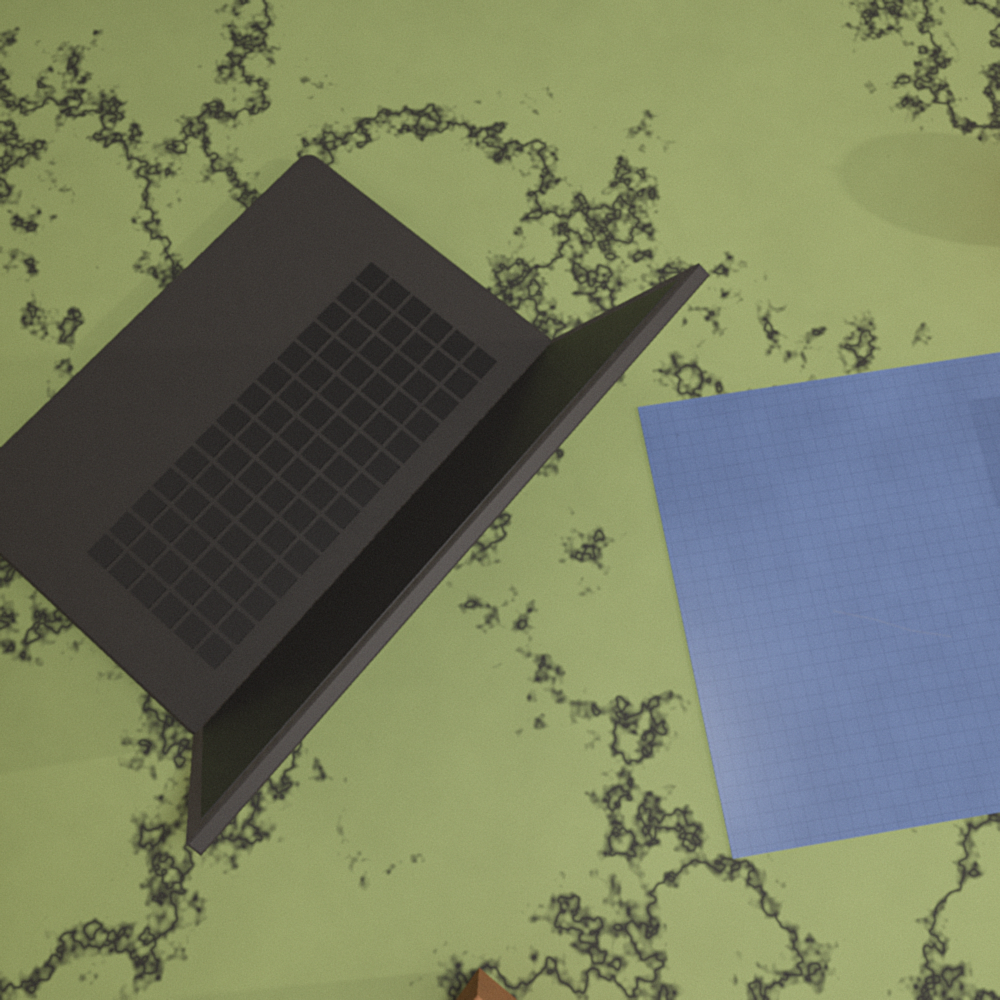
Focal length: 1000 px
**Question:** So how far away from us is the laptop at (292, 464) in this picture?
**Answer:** 0.64 m

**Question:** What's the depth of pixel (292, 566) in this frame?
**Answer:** 0.62 m

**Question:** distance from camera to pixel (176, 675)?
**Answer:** 0.60 m

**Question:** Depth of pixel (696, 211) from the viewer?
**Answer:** 0.70 m

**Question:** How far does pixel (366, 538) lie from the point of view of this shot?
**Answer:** 0.63 m

